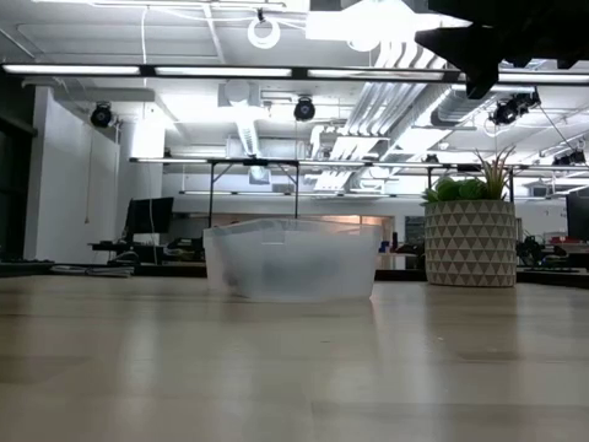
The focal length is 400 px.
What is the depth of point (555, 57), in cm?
36.8
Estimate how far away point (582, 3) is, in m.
0.338
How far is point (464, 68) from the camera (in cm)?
40.2
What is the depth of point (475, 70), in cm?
39.8
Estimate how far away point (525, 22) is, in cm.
34.8
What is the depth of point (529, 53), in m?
0.365
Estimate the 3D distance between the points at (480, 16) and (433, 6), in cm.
3.9
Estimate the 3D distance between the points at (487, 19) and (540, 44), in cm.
5.9
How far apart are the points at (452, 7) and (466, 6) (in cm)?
1.2
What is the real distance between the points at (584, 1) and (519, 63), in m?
0.063
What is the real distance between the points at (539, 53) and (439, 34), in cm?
8.9
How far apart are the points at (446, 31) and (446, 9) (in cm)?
5.4
